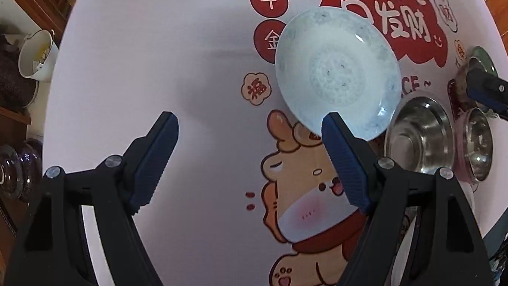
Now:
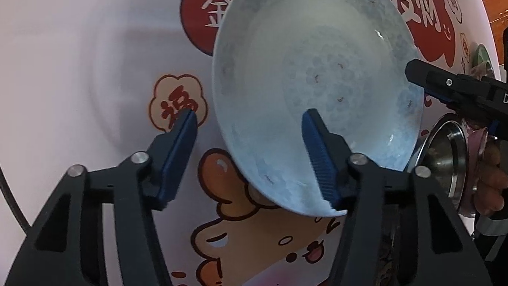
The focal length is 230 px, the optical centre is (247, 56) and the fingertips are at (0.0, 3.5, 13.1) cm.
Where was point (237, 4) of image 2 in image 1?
[283, 37]
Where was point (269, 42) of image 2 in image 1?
[300, 55]
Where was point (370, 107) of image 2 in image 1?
[364, 89]
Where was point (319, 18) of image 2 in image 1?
[327, 40]
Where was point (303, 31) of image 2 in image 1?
[318, 48]
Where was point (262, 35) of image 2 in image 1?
[297, 51]
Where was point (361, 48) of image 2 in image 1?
[354, 56]
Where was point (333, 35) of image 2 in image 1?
[336, 49]
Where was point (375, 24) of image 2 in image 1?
[364, 41]
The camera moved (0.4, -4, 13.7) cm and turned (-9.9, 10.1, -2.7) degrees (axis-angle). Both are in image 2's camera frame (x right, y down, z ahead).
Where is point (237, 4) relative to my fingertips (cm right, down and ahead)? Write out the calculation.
Match in image 1: (283, 37)
Lens distortion: small
Without the rotation = (283, 37) rotated by (9.9, -10.1, 2.7) degrees = (244, -3)
Disparity in x = 244 - 237 = 7 px, too small to triangulate
Depth ≈ 12.4 cm
Right of the camera = (x - centre x) * depth / focal length = (237 - 247) * 12.4 / 230 = -0.5 cm
Down from the camera = (y - centre y) * depth / focal length = (4 - 56) * 12.4 / 230 = -2.8 cm
From the fingertips = (right, down, depth) - fingertips = (-0.5, -2.8, 12.4) - (0.0, 3.5, 13.1) = (-0.5, -6.3, -0.7) cm
Would closing now pinch that exact spot? no
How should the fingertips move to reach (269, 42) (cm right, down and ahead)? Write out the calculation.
Match in image 1: (300, 55)
Lens distortion: small
Without the rotation = (300, 55) rotated by (9.9, -10.1, 2.7) degrees = (260, 17)
Disparity in y = 17 - 42 = -25 px
Pixels from centre = 17 - 56 = -39 px
Depth = (focal length * move down - pixels from centre * move ahead) / disparity = (230 * (-4) - (-39) * 13.7) / (-25) = (-920 - (-534.3)) / (-25) = -385.7 / (-25) = 15.4 cm
Right of the camera = (x - centre x) * depth / focal length = (269 - 247) * 15.4 / 230 = 1.5 cm
Down from the camera = (y - centre y) * depth / focal length = (42 - 56) * 15.4 / 230 = -0.9 cm
From the fingertips = (right, down, depth) - fingertips = (1.5, -0.9, 15.4) - (0.0, 3.5, 13.1) = (1.5, -4.4, 2.3) cm
Would closing now pinch that exact spot? no
